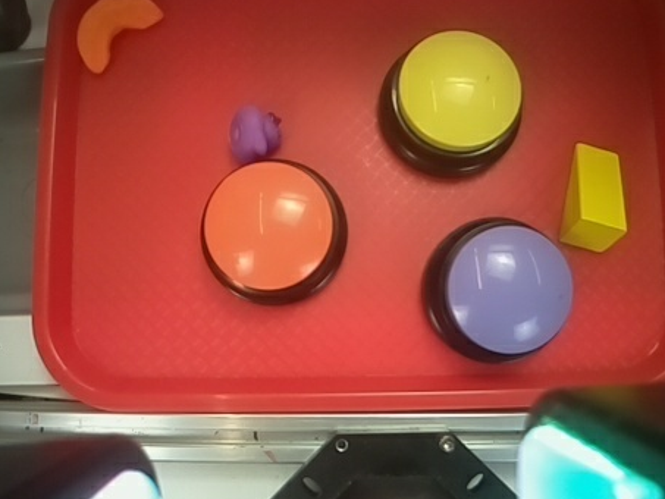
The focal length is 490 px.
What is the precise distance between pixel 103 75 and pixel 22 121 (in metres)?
0.07

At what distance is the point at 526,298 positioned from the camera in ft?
0.90

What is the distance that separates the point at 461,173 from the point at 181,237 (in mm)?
187

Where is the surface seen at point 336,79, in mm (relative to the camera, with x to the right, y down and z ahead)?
(3, -114, 334)

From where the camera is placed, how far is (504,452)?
288mm

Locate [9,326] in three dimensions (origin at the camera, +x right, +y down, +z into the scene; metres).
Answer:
(-0.223, 0.052, 0.325)

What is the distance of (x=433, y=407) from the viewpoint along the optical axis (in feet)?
0.95

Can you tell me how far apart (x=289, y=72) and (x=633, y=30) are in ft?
0.81

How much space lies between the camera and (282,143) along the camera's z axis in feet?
1.08

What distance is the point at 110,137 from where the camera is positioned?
332 millimetres

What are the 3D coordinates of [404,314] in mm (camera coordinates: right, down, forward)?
(46, 42, 309)

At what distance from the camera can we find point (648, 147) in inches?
12.80

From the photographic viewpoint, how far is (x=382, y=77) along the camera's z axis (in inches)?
13.15

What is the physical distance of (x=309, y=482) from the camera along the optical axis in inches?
10.93

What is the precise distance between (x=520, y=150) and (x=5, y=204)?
0.36m

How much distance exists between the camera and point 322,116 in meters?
0.33

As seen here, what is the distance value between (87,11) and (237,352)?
9.98 inches

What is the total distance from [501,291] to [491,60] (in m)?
0.14
